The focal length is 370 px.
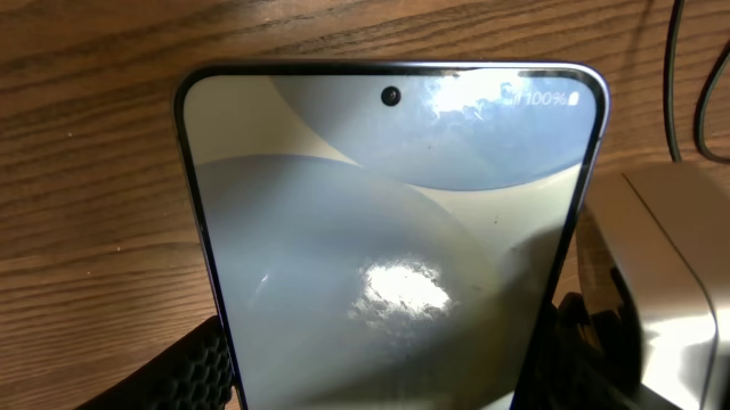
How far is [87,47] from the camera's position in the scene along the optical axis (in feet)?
0.464

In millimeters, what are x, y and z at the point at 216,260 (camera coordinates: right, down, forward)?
(-33, 12, 81)

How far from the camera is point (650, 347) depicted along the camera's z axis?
5.6 centimetres

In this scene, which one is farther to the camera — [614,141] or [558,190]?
[614,141]

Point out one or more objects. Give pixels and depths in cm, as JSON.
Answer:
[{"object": "phone", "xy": [388, 228], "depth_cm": 7.8}]

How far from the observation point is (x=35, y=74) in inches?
5.53

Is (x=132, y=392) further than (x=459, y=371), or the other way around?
(x=459, y=371)

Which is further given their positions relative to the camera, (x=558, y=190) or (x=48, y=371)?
(x=48, y=371)

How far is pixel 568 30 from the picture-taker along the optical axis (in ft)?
0.663

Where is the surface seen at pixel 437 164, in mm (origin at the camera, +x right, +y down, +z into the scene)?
(14, -8, 72)

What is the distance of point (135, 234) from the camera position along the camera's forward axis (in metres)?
0.181

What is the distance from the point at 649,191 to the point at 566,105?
1.11 inches

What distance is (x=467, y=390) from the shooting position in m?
0.100

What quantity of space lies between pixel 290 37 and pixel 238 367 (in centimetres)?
13.4

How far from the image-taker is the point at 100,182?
16.5cm

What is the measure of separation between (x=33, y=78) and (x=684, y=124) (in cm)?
38.2

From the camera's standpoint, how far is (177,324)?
212 mm

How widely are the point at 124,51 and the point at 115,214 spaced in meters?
0.075
